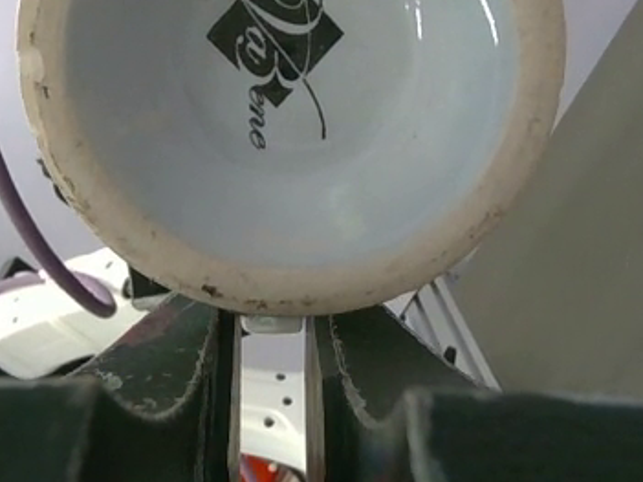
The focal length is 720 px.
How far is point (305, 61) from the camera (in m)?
0.093
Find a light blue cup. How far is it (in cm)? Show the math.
Position in the image: (294, 26)
Edge pixels: (19, 44), (563, 44)
Size in the image = 563 - 19 = 544 px
Actual size ≈ 6.5 cm
Depth = focal length · actual size / size in the image = 720 · 6.5 / 544 = 8.6 cm
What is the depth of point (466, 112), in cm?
9.0
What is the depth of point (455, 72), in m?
0.090
